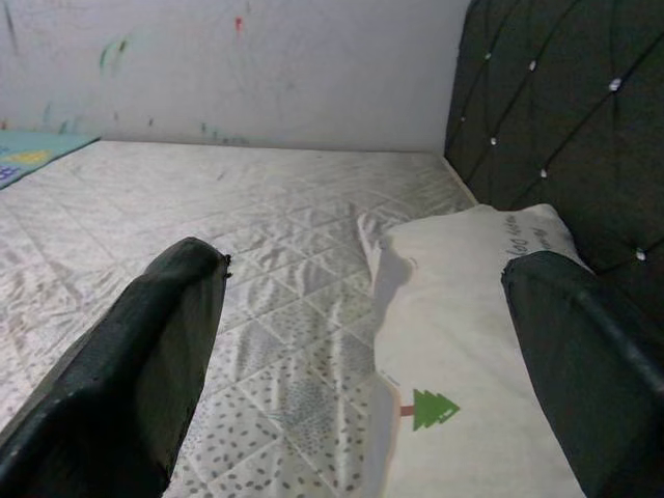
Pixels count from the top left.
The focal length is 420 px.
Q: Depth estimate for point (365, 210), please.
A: 1033 millimeters
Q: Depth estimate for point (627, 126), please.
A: 564 millimeters
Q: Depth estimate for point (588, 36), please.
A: 652 millimeters
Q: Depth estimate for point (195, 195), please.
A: 1072 millimeters
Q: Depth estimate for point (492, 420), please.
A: 351 millimeters
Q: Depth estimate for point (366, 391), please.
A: 549 millimeters
